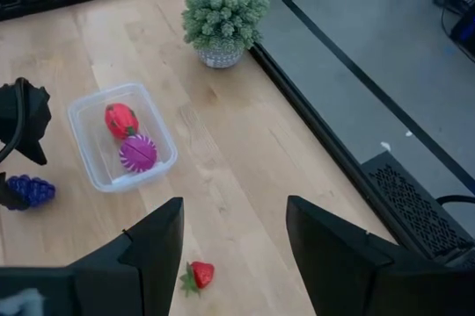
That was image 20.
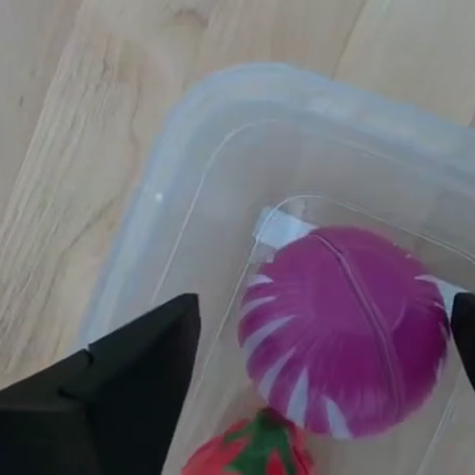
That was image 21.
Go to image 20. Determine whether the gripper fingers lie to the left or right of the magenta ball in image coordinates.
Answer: right
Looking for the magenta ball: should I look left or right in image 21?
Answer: right
